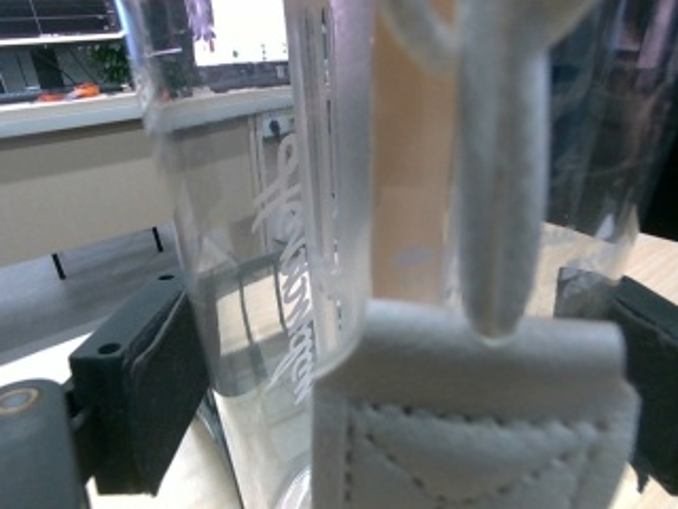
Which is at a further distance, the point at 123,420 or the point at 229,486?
the point at 229,486

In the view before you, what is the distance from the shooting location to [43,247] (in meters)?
1.364

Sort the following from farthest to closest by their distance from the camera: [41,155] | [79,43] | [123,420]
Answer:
[79,43] → [41,155] → [123,420]

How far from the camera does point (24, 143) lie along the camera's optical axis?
1240mm

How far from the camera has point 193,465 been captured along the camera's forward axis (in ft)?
0.880

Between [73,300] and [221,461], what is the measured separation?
5.879 ft

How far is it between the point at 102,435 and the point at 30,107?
146.7 cm

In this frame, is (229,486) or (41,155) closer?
(229,486)

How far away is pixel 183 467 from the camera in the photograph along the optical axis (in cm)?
26.7

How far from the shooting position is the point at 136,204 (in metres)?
1.464

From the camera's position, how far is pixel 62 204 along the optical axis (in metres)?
1.346

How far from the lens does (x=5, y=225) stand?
1.288m

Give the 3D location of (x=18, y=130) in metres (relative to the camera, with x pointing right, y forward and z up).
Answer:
(-0.836, 1.205, 0.323)

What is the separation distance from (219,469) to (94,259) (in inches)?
83.12

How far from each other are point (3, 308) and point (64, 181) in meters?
0.768

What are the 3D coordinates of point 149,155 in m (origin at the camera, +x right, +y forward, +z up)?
(-0.585, 1.429, 0.305)

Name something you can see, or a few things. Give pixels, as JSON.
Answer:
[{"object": "cup", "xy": [323, 213]}]

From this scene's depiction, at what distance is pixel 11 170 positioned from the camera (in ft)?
4.091
